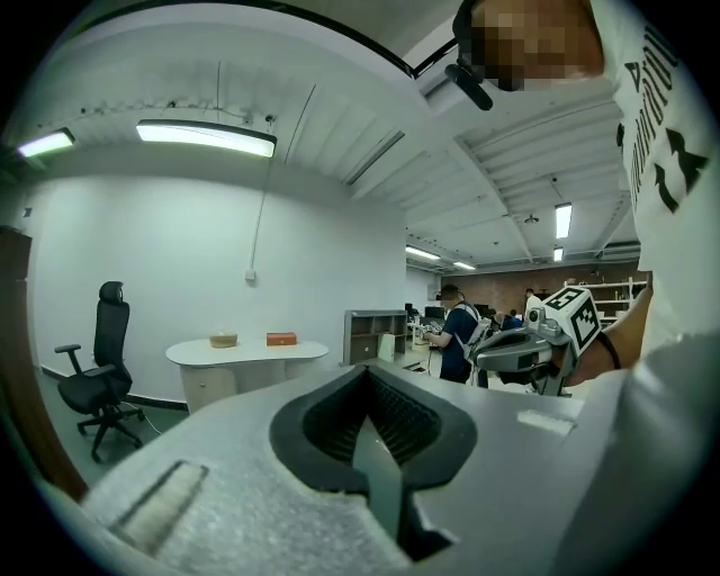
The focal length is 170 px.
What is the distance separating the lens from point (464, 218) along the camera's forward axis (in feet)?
8.586

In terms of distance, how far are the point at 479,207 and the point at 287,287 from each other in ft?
9.556

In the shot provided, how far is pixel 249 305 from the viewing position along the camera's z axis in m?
1.378

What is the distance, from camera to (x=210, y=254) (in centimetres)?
119.0

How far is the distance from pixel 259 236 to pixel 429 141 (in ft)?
5.568

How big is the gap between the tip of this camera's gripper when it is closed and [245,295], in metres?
1.649

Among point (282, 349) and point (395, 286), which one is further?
point (395, 286)

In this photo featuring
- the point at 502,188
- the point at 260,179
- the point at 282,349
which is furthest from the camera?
the point at 502,188

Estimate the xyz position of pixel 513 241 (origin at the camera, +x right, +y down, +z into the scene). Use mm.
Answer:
(3552, -1070, 3098)

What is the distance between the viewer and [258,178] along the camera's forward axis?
4.571 ft

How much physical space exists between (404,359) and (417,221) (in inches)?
94.21

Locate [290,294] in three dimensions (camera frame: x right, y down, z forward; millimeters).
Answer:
(-705, 73, 1597)

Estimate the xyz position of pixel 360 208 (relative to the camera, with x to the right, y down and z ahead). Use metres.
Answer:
(-0.018, -1.021, 2.079)

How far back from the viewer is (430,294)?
5064 mm

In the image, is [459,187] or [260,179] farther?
[459,187]

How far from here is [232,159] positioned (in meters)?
1.223

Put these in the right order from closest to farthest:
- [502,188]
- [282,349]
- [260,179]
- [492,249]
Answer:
[282,349] < [260,179] < [502,188] < [492,249]

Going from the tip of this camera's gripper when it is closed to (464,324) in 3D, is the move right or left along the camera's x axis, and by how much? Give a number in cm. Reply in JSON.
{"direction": "right", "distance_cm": 90.9}

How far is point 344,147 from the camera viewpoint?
54.40 inches

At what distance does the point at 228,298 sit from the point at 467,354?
2191mm

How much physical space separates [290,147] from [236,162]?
586mm

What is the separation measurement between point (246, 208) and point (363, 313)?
1.652m

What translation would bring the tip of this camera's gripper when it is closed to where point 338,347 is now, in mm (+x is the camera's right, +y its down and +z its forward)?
(-281, 636, 1742)

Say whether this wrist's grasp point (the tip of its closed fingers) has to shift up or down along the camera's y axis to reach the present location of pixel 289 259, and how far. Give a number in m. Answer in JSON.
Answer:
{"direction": "up", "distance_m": 0.329}

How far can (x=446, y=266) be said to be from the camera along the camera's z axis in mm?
4587

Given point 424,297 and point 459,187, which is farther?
point 424,297

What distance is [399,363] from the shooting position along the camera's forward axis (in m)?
1.860
